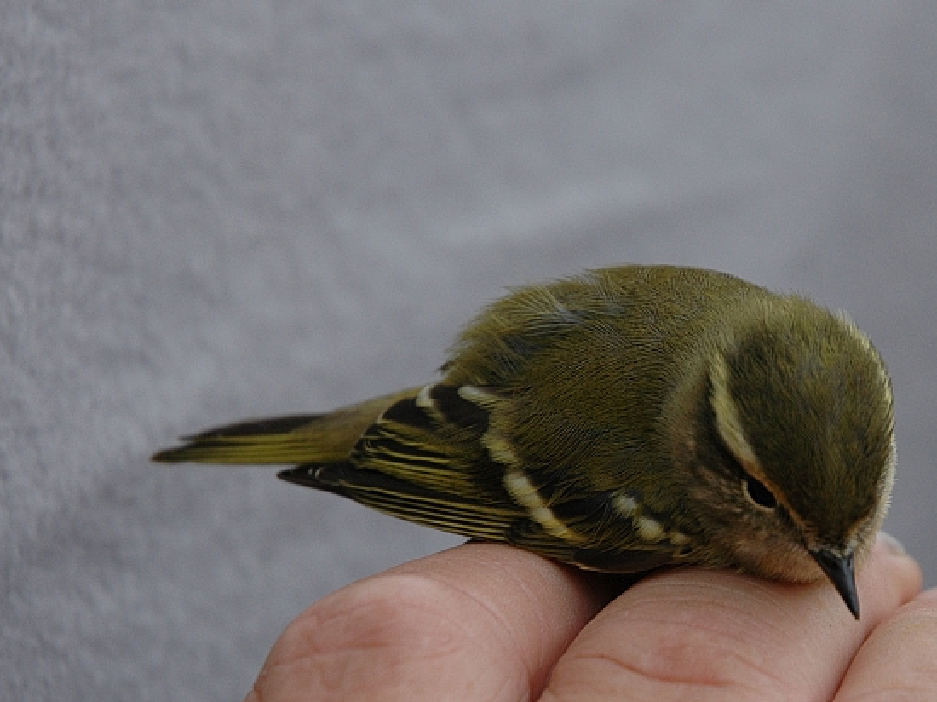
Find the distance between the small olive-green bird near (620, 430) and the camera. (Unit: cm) roughly 13.1 cm
